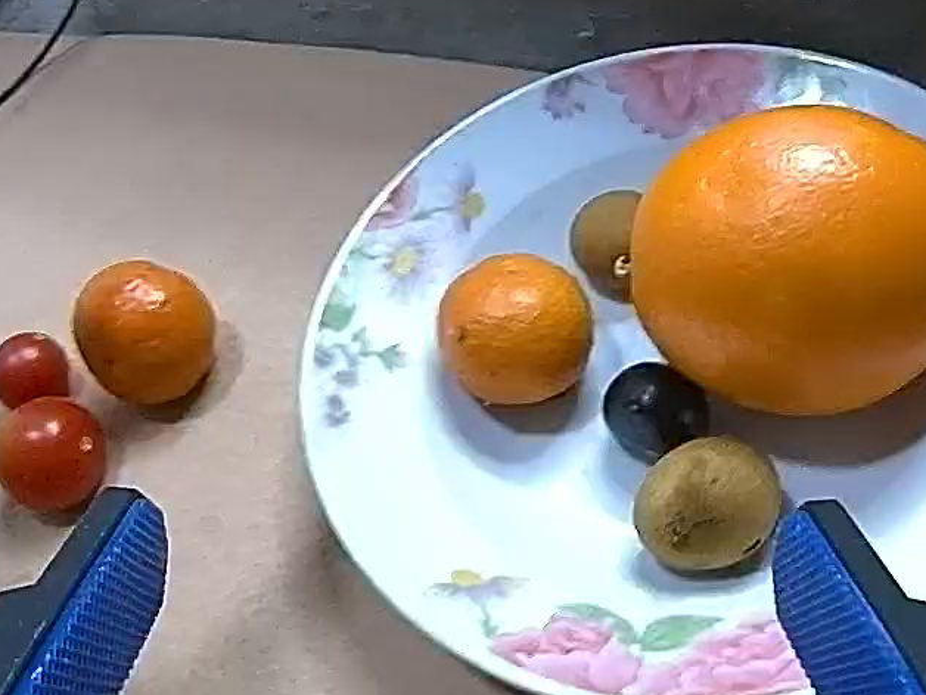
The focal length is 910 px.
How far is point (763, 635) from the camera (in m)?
0.150
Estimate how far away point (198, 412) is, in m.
0.244
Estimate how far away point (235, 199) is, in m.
0.299
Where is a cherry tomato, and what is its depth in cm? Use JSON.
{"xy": [52, 441], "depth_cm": 21.9}
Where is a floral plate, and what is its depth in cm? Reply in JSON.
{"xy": [485, 521], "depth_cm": 18.9}
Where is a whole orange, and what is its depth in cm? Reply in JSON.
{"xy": [142, 322], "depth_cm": 22.8}
